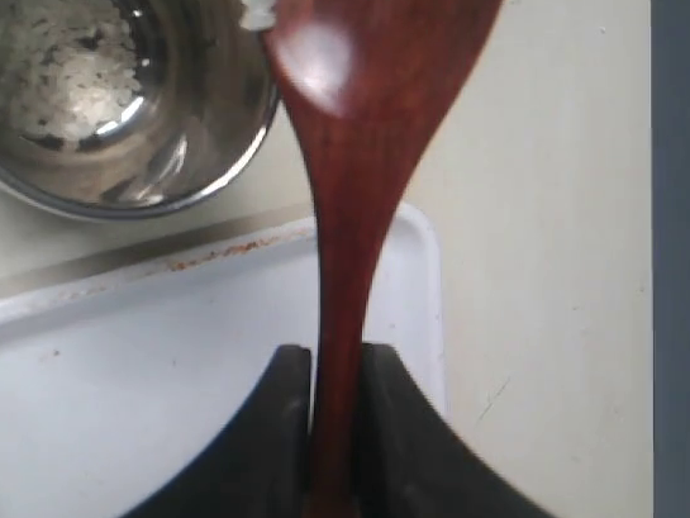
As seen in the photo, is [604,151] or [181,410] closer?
[181,410]

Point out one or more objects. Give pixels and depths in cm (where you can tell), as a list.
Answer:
- cup (195,117)
- spoon handle (346,288): 9.3 cm

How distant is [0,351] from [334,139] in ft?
0.482

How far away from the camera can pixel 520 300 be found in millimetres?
317

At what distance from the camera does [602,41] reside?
12.04 inches

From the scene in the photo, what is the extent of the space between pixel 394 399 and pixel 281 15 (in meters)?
0.058

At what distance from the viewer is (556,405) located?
355mm

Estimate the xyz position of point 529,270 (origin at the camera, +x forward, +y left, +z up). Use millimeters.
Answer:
(315, -93, -6)

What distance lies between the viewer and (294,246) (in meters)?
0.231

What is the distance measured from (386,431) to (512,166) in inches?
8.90

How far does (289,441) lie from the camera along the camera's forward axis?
8.3 centimetres

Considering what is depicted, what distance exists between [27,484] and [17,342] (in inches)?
1.85

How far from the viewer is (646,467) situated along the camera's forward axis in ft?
1.411

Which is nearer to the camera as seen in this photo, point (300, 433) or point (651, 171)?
point (300, 433)

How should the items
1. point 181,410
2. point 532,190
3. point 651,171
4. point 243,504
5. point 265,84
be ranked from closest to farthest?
point 243,504 → point 265,84 → point 181,410 → point 532,190 → point 651,171

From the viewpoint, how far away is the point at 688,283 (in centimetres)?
36.6

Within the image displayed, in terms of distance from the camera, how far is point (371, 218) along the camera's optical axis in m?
0.091

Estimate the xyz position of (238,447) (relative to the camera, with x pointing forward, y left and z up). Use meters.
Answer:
(0.081, 0.014, -0.024)
